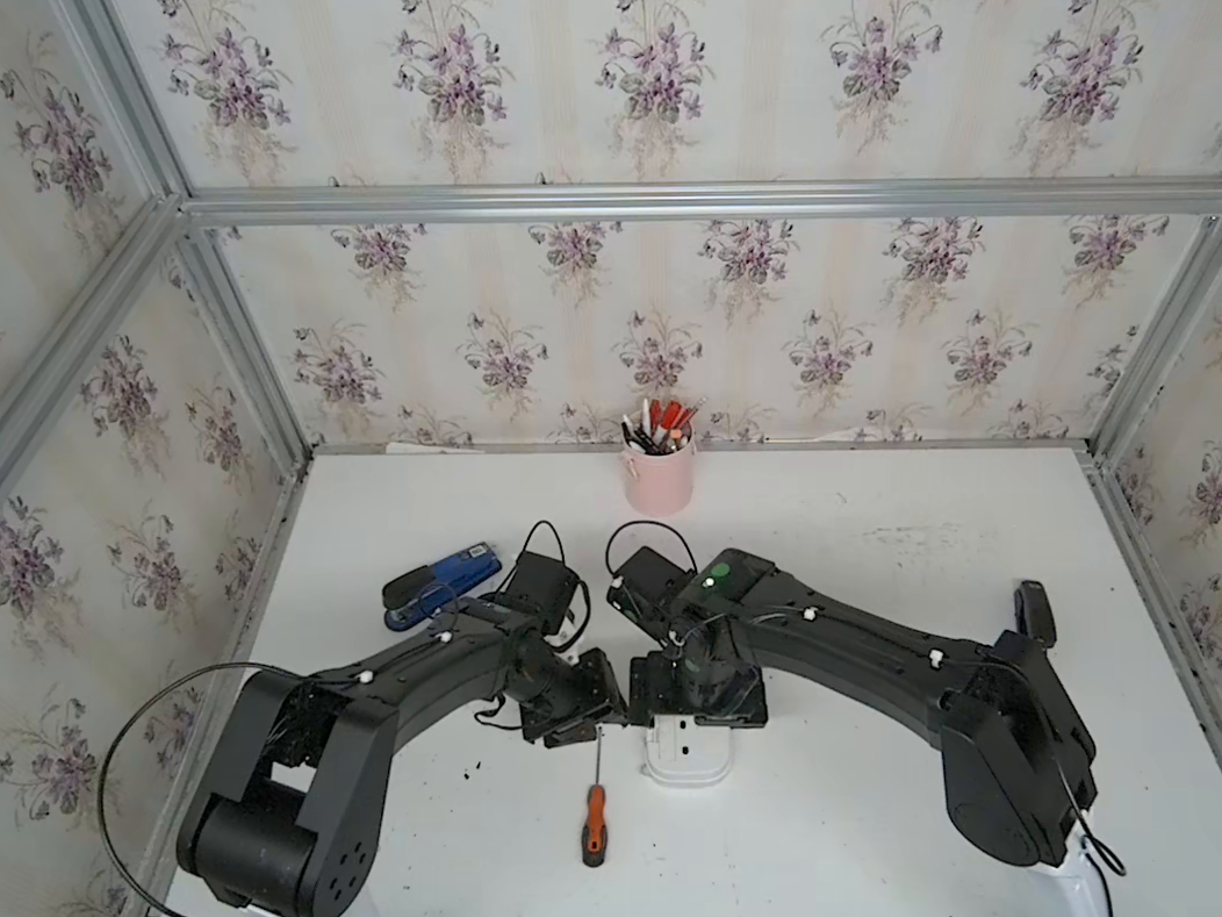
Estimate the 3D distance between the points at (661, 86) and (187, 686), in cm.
86.7
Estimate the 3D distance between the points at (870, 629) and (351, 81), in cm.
77.2
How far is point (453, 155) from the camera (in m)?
0.951
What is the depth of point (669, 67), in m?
0.890
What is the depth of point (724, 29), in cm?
86.1
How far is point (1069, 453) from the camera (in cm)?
124.5
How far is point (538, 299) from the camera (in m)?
1.083
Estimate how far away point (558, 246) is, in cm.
104.2
